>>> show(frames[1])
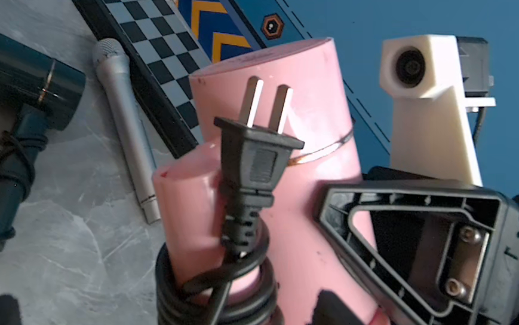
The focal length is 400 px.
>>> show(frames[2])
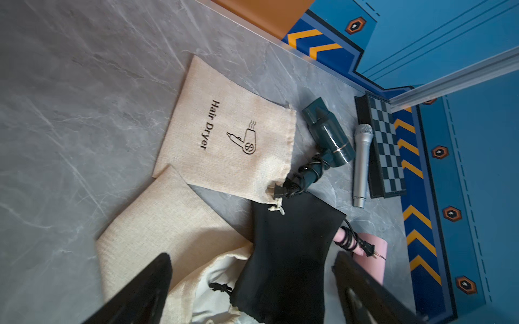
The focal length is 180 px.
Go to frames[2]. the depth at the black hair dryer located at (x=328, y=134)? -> Estimated at 17 inches.
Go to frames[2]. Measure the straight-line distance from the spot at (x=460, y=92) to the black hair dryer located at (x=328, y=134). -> Roughly 23 inches.
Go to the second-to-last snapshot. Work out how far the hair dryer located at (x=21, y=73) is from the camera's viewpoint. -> It's roughly 14 inches from the lens.
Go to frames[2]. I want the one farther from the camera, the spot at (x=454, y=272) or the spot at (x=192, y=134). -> That would be the spot at (x=454, y=272).
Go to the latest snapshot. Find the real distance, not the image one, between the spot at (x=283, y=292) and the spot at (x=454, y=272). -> The distance is about 25 inches.
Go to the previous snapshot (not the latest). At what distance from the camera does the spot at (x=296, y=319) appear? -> Depth: 7 inches.
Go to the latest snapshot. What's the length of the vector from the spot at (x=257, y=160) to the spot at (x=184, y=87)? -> 7 inches or so.
